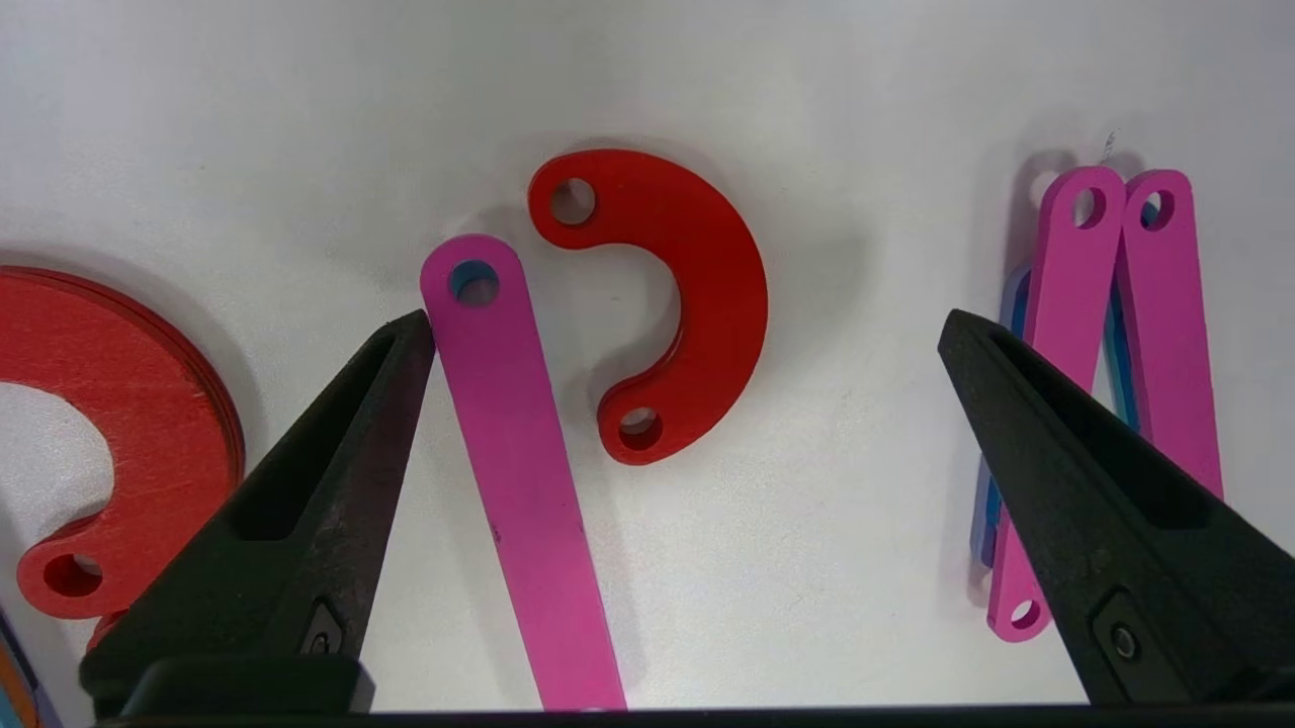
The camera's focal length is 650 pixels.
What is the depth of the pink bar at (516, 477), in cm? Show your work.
Physical size ≈ 1.9 cm
Edge pixels: (479, 487), (568, 465)
Apparent size = √((568 - 479)² + (487 - 465)²) = 92 px
Depth = focal length × physical size / apparent size = 650 × 1.9 / 92 = 13.4 cm
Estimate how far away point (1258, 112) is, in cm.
16.6
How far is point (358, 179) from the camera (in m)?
0.12
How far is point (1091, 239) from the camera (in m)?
0.15
